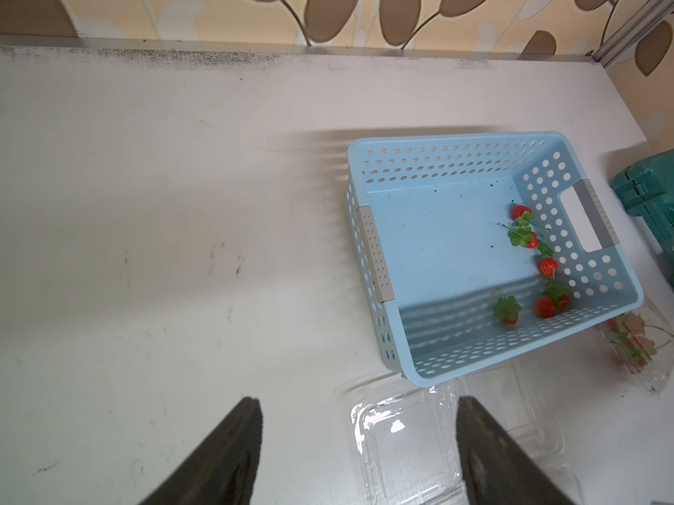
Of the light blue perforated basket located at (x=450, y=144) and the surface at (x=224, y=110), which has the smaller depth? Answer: the light blue perforated basket located at (x=450, y=144)
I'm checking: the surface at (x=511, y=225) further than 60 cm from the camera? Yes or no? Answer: no
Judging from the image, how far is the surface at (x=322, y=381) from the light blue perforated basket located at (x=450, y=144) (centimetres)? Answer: ~27 cm
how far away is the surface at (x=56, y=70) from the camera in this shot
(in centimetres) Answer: ~32 cm
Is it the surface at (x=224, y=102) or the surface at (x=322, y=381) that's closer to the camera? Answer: the surface at (x=322, y=381)
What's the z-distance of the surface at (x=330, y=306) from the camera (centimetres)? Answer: ~30 cm
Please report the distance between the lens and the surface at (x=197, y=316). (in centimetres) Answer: ~27 cm
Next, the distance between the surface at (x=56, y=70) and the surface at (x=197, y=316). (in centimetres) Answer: ~29 cm
